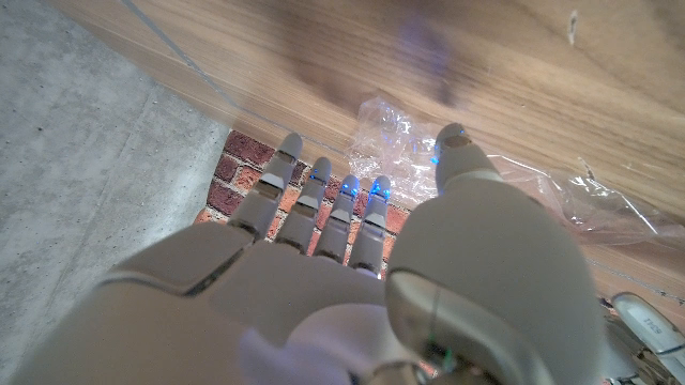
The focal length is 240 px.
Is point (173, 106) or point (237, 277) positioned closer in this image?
point (237, 277)

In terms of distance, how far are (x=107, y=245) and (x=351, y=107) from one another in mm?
631

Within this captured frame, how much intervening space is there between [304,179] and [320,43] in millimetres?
486

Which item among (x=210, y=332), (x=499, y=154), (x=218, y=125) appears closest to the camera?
(x=210, y=332)

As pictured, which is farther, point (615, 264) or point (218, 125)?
point (218, 125)

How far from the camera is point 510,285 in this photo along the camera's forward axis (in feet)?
0.141

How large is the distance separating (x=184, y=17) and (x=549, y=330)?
0.262 meters

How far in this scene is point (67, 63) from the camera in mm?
352

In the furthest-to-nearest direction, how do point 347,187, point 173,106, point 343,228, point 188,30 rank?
point 173,106
point 188,30
point 347,187
point 343,228

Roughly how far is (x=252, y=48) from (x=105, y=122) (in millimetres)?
432

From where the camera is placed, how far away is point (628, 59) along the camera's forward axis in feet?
0.260

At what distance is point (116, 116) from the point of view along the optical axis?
43.7 centimetres

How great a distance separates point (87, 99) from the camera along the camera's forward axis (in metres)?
0.388

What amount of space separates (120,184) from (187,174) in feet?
0.561

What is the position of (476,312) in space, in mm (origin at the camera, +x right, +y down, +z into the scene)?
(23, 18, 42)

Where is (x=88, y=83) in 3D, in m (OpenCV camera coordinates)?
(-0.414, -0.173, 0.382)

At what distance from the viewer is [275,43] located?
0.533 ft

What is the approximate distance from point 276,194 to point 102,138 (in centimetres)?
52.2

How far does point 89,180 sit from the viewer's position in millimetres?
436

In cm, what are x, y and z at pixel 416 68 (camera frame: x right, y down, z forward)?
(3.7, -6.5, 12.6)

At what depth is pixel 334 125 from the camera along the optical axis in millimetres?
263

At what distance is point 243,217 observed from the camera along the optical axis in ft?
0.337
